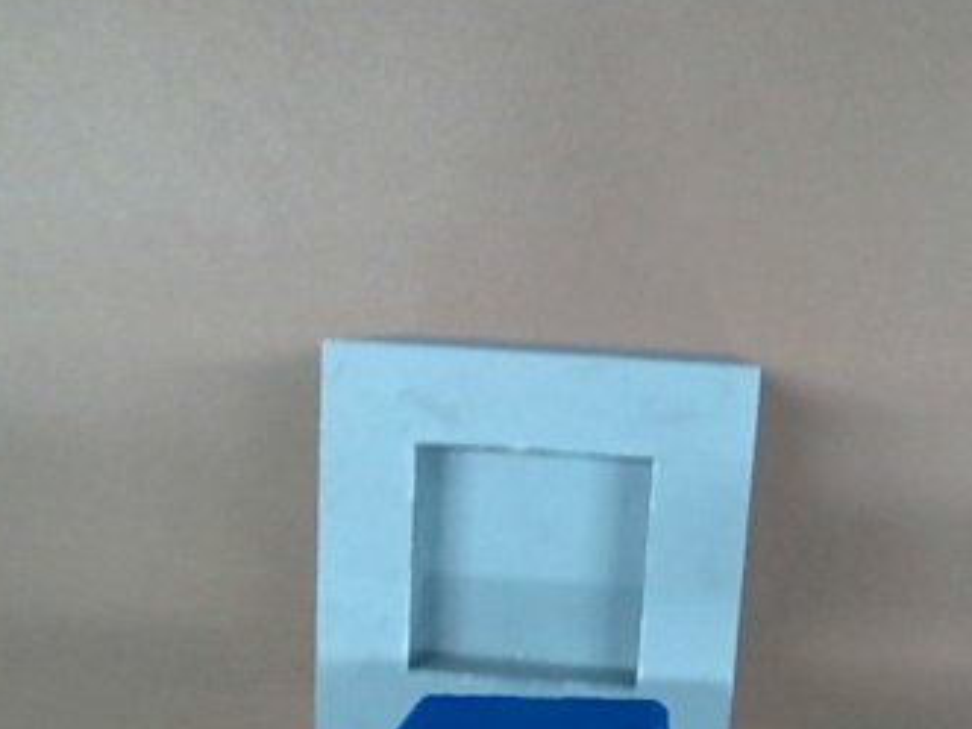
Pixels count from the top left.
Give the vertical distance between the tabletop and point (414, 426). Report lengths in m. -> 0.081
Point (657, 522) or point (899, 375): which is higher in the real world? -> point (657, 522)
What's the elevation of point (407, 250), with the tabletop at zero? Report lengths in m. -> 0.000
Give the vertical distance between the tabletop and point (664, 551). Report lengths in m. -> 0.080
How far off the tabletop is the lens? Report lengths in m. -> 0.311
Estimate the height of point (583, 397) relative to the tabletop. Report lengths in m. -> 0.081
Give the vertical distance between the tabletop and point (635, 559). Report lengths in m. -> 0.070
